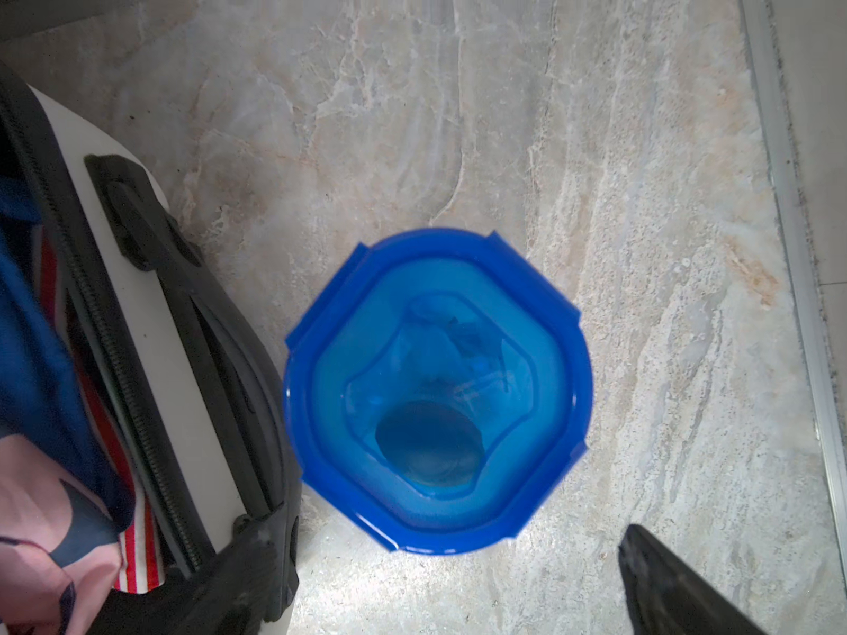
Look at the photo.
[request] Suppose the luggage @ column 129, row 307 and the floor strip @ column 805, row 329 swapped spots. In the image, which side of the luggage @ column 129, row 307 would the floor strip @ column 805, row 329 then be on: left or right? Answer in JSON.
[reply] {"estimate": "left"}
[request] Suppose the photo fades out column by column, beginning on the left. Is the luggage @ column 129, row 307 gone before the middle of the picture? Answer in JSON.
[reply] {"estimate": "yes"}
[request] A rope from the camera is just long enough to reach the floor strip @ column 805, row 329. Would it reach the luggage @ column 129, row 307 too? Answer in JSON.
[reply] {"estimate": "yes"}
